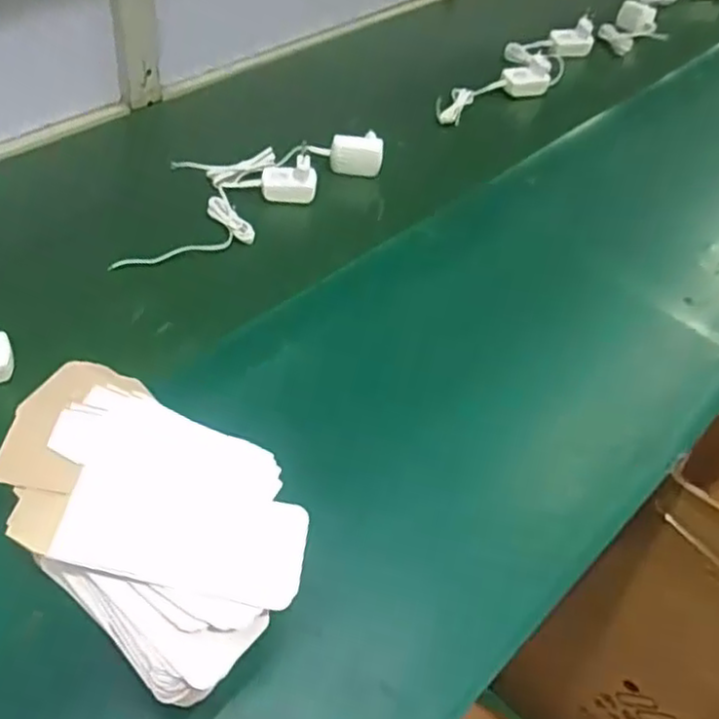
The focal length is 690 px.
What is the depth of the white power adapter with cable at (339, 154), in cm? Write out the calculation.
Edge pixels: (172, 168), (379, 137)
Actual span ≈ 24.7 cm
Span in pixels = sqrt((379 - 172)^2 + (168 - 137)^2) = 209 px
Distance from the camera = focal length * actual span / span in pixels = 690 * 24.7 / 209 = 81.5 cm
